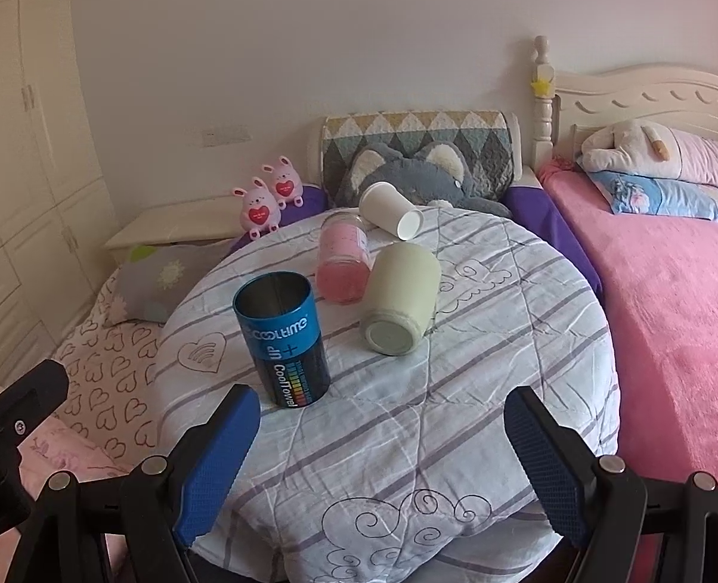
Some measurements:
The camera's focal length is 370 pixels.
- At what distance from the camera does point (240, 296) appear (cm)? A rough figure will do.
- 29 cm, roughly.
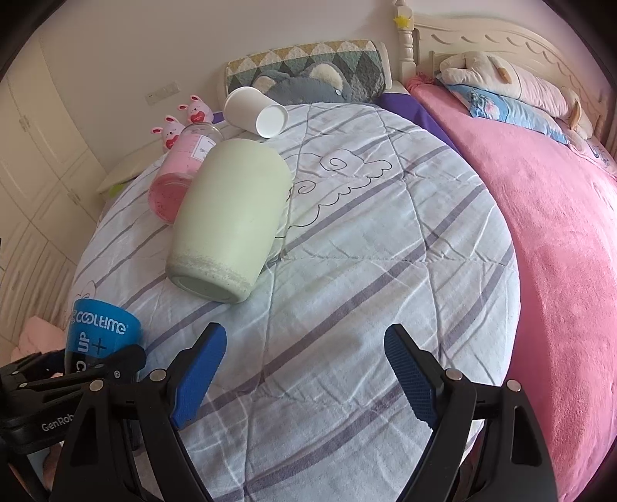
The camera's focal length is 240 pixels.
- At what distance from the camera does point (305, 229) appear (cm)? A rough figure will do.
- 19 cm, roughly.
